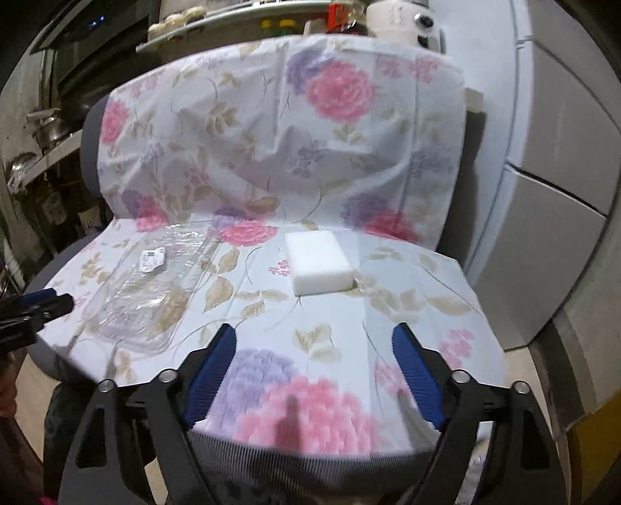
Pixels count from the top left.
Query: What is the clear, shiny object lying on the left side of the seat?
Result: It is a clear plastic container.
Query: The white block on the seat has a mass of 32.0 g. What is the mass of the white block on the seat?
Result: The white block has a mass of 32.0 g.
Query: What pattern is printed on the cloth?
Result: Flowers and leaves
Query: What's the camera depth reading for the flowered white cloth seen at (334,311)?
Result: about 253 millimeters
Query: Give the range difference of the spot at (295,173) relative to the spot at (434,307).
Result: about 131 millimeters
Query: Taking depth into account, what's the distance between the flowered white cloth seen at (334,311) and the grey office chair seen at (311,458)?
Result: about 153 millimeters
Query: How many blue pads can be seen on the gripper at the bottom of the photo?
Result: Two
